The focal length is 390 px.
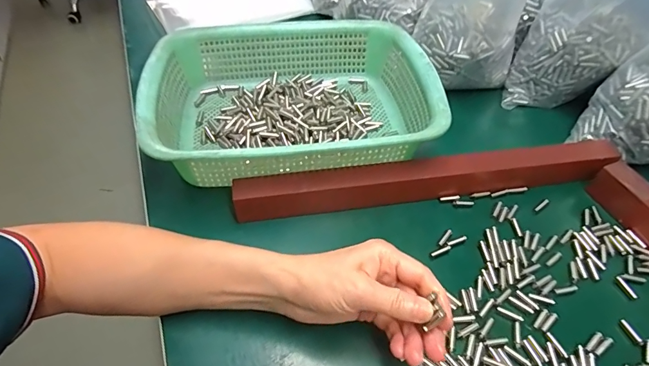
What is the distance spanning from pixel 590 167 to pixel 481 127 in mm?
158

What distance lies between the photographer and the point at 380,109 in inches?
19.43

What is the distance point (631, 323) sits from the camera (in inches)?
12.93

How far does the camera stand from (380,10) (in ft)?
1.740

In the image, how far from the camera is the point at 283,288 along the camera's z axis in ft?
0.917

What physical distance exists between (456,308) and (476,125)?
0.302 metres

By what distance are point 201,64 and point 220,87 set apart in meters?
0.035

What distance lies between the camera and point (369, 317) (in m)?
0.304

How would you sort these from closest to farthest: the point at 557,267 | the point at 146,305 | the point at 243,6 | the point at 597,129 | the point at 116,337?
1. the point at 146,305
2. the point at 557,267
3. the point at 597,129
4. the point at 116,337
5. the point at 243,6

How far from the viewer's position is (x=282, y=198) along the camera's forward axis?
0.369m

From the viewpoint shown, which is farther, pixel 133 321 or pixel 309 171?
pixel 133 321

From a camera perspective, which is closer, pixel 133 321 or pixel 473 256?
pixel 473 256

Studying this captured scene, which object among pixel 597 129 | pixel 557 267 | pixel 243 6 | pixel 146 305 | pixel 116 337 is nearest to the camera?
pixel 146 305

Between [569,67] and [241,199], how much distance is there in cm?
40.7

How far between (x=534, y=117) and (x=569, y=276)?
0.241 metres

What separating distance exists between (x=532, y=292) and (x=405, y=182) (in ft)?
0.482

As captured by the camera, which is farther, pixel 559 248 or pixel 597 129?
pixel 597 129

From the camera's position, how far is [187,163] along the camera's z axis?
0.361 m

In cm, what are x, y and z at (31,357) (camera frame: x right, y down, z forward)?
(-33.8, 20.2, 45.6)

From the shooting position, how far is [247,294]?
29.3cm

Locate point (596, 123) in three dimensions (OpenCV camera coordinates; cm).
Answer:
(30.7, -6.7, 44.5)

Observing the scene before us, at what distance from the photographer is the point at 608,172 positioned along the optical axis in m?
0.398

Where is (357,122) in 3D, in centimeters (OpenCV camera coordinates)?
(3.9, -7.2, 47.3)
